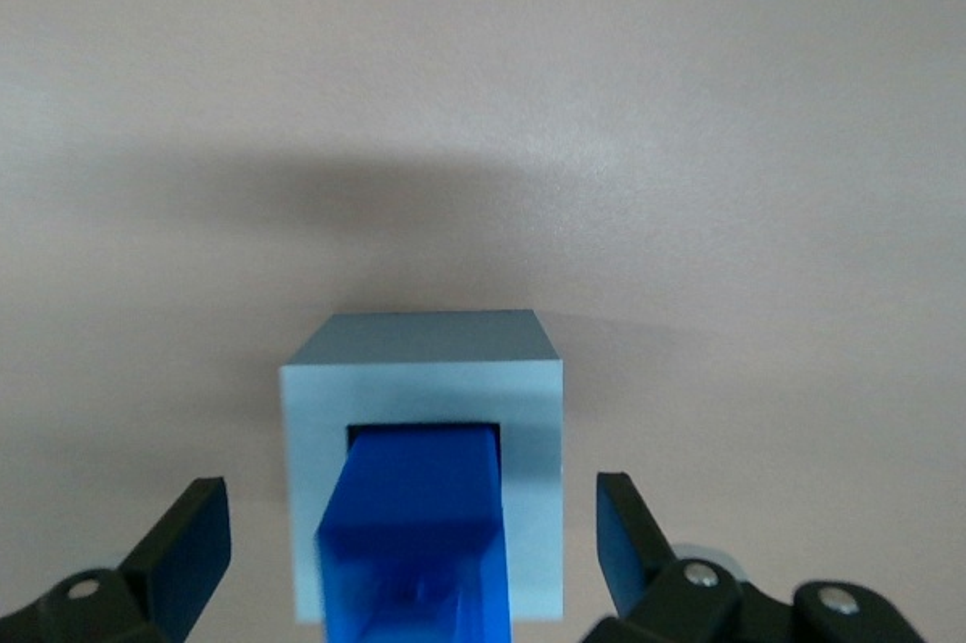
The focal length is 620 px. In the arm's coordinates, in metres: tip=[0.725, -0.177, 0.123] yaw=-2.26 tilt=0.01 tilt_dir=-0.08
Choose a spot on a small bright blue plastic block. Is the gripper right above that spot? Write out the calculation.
Small bright blue plastic block: pixel (412, 553)
Where the gripper would land: (429, 399)
Error right in the image ≈ -0.001 m
Error up in the image ≈ -0.013 m
Image right, in the arm's axes = (cos(yaw), sin(yaw)) = (cos(-2.26), sin(-2.26)) = (-0.636, -0.772)
Image up, in the arm's axes = (-sin(yaw), cos(yaw)) = (0.772, -0.636)
Move = error right × image right + error up × image up = -0.001 × (-0.636, -0.772) + (-0.013) × (0.772, -0.636) = (-0.009, 0.009) m
Target = tip + move = (0.725, -0.177) + (-0.009, 0.009) = (0.716, -0.168) m
Length of the move = √((-0.009)² + 0.009²) = 0.013 m
Lined up (within 0.02 m)? 0.013 < 0.02, so yes
